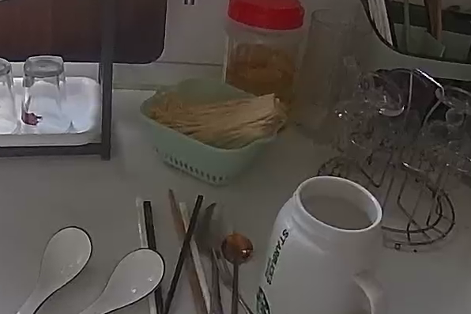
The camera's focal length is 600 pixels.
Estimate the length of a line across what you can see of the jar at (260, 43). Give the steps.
True size ≈ 8.7 cm
Endpoints: (227, 38), (298, 50)
Size in pixels = √((298 − 227)² + (50 − 38)²) = 72 px
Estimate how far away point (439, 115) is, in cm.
63.6
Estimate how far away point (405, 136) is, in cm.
63.9
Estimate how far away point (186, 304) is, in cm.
51.3
